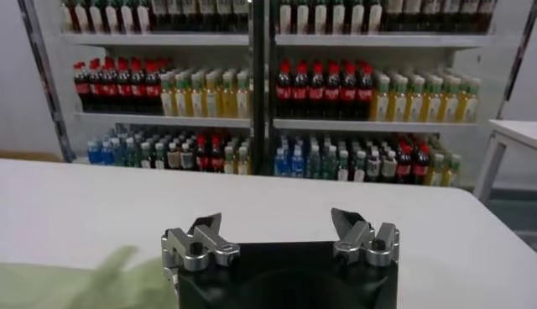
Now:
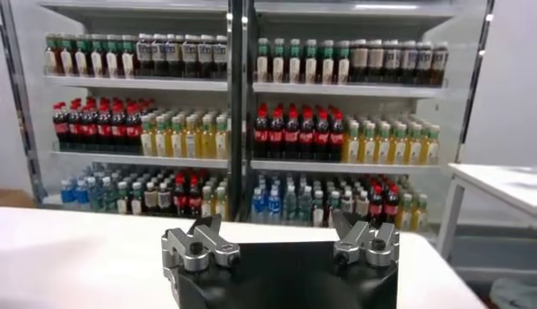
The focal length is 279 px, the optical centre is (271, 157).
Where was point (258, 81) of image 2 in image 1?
[281, 34]
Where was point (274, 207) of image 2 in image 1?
[298, 168]
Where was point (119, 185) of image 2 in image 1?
[142, 145]
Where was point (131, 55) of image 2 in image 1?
[146, 9]
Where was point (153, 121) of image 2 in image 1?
[173, 79]
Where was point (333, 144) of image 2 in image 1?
[361, 100]
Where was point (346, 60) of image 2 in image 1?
[378, 6]
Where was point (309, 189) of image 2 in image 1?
[333, 149]
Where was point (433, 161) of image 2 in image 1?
[470, 119]
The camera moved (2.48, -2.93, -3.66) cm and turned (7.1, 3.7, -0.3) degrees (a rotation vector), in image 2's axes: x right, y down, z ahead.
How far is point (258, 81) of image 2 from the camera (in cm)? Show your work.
In image 1: (281, 34)
Lens distortion: small
With the camera's turn undone = (281, 34) rotated by (-7.1, -3.7, 0.3) degrees = (263, 73)
Parallax in y = 73 - 81 = -8 px, too small to triangulate
Estimated depth ~ 128.6 cm
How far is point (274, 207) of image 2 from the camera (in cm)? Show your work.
In image 1: (298, 168)
Lens distortion: small
With the camera's turn undone = (298, 168) rotated by (-7.1, -3.7, 0.3) degrees = (280, 203)
Parallax in x = 280 - 274 = 6 px, too small to triangulate
Estimated depth ~ 137.1 cm
